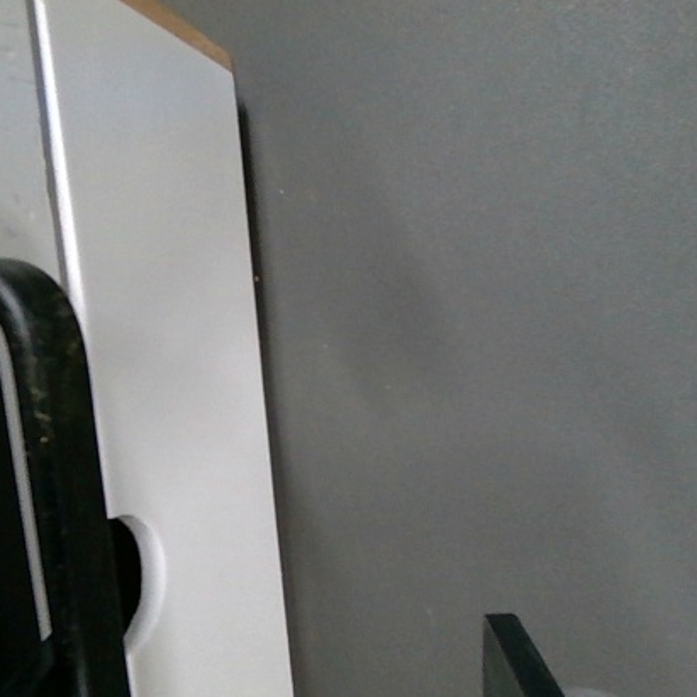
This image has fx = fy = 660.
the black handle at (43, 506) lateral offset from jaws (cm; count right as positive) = -4
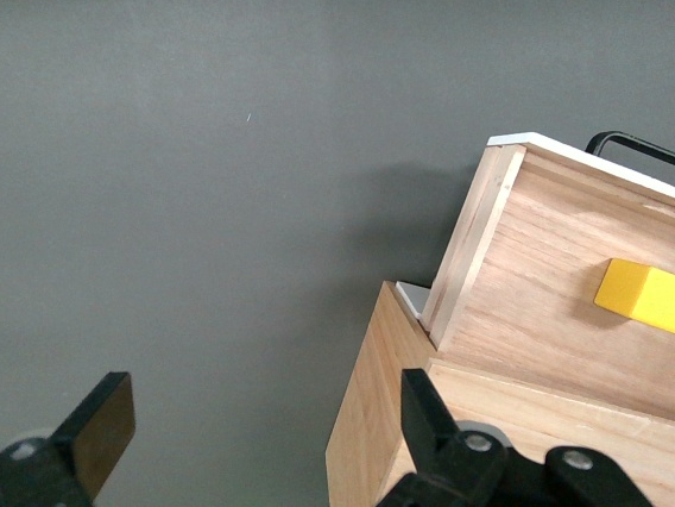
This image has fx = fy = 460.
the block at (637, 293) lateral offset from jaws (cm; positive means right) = +31
